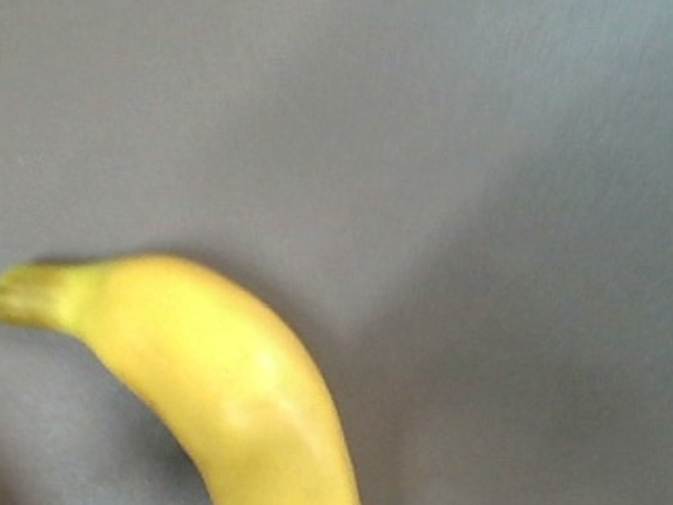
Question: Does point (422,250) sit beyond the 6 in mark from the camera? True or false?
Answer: True.

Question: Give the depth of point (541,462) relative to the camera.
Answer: Around 8.5 in.

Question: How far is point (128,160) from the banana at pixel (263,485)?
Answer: Around 3.9 in.

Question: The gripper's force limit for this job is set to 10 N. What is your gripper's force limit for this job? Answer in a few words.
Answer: 10 N

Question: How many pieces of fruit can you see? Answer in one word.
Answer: One

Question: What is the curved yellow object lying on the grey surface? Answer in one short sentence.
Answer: It is a banana.

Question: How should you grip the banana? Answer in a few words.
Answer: Gently, to avoid bruising it

